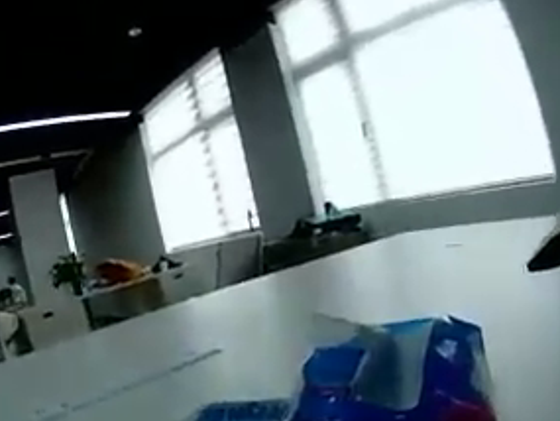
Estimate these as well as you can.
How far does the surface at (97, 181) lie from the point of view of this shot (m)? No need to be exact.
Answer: 5.73 meters
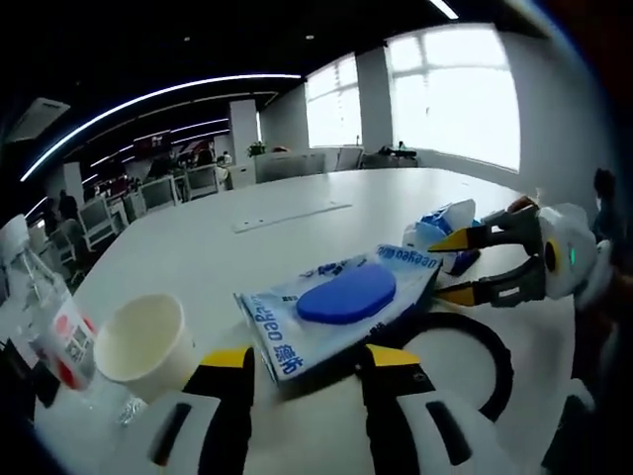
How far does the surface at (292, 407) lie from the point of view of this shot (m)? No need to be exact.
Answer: 0.12 meters
